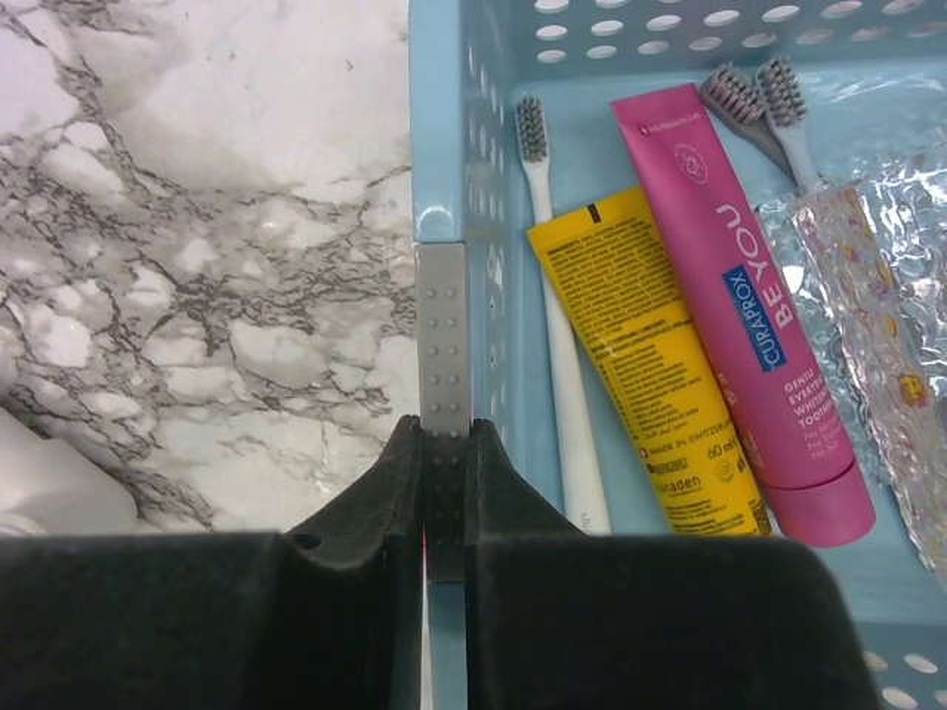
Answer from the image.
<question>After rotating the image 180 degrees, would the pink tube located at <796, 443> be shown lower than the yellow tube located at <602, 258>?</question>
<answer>No</answer>
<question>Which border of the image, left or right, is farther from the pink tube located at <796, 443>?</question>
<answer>Left</answer>
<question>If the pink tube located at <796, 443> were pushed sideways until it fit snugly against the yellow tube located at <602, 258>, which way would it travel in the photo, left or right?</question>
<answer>Left</answer>
